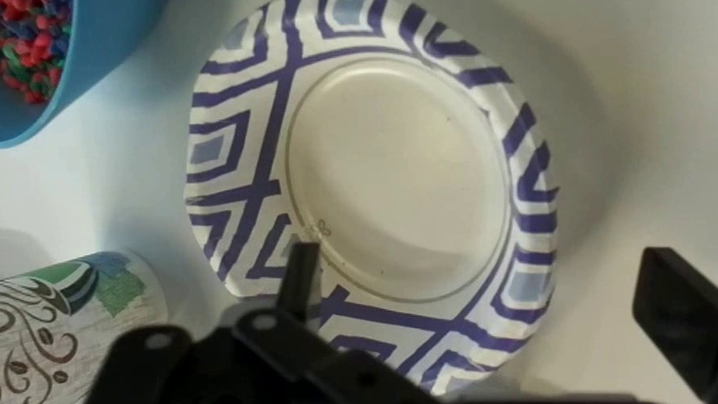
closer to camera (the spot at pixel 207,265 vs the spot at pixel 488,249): The spot at pixel 488,249.
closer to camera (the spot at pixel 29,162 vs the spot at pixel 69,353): The spot at pixel 69,353.
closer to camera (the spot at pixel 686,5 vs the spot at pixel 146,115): The spot at pixel 686,5.
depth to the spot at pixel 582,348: 21.7 cm.
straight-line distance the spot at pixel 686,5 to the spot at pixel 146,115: 24.0 cm.
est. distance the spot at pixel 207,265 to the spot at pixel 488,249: 15.7 cm.
